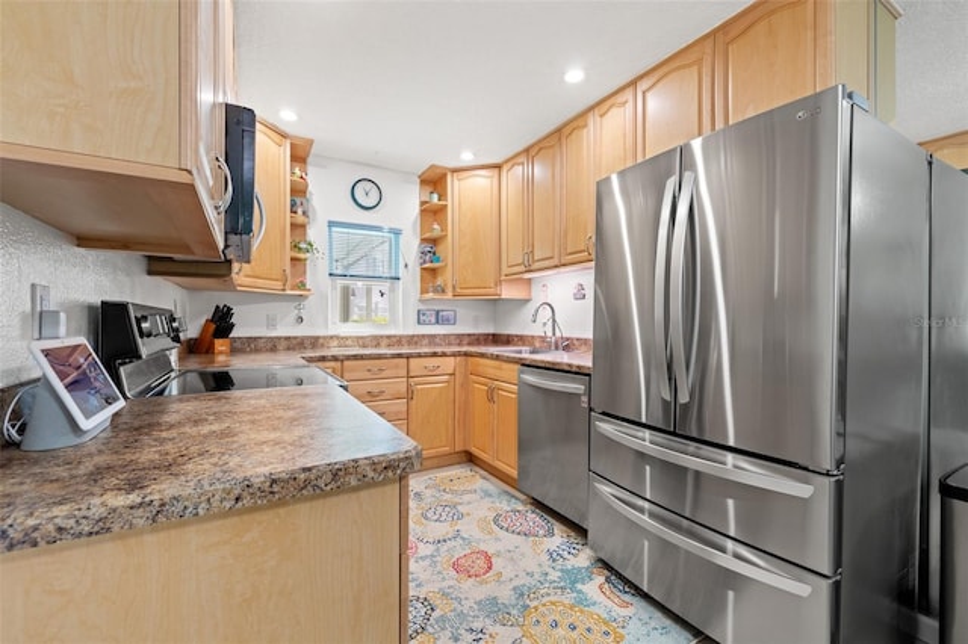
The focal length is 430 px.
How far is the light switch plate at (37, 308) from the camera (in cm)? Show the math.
Edges: (39, 283), (39, 338)
True span ≈ 11.1 cm
Span in the image = 338 - 283 = 55 px
Depth = focal length × true span / span in the image = 430 × 11.1 / 55 = 86.8 cm
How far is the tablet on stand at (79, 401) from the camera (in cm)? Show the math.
Edges: (73, 337), (73, 446)
True span ≈ 18.8 cm
Span in the image = 446 - 337 = 109 px
Depth = focal length × true span / span in the image = 430 × 18.8 / 109 = 74.2 cm
